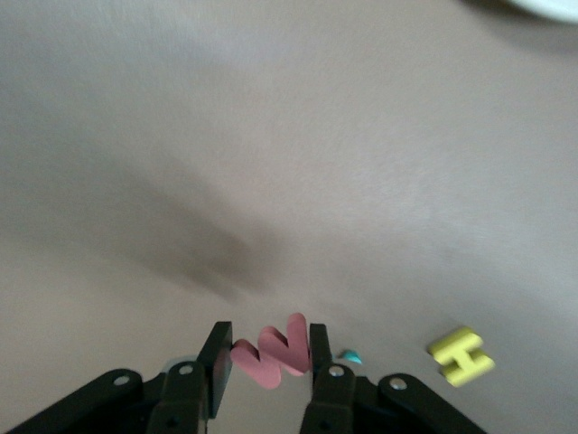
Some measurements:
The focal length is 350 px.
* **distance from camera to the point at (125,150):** 19.2 cm
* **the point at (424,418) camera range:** 9.3 cm
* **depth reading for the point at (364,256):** 21.6 cm
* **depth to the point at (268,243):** 21.0 cm
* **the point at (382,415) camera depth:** 10.4 cm
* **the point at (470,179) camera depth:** 20.7 cm
